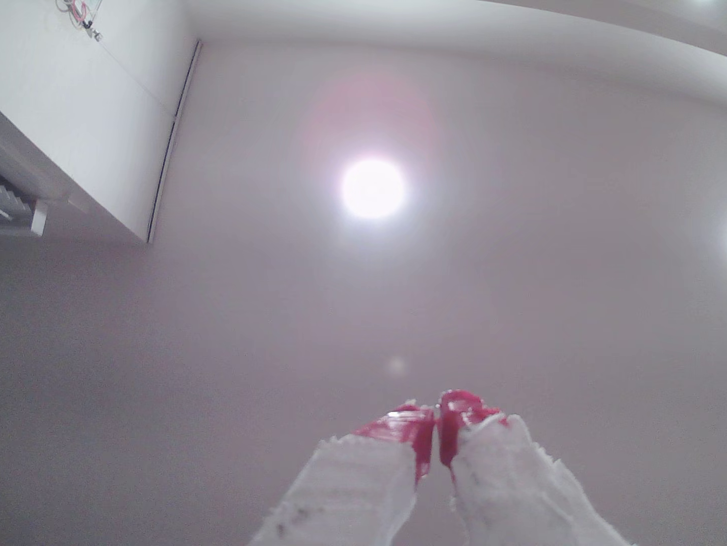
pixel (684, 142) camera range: 95.2 cm
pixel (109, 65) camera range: 71.6 cm
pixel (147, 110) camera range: 83.8 cm
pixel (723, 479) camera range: 81.2 cm
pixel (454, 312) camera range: 88.8 cm
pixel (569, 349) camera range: 87.2 cm
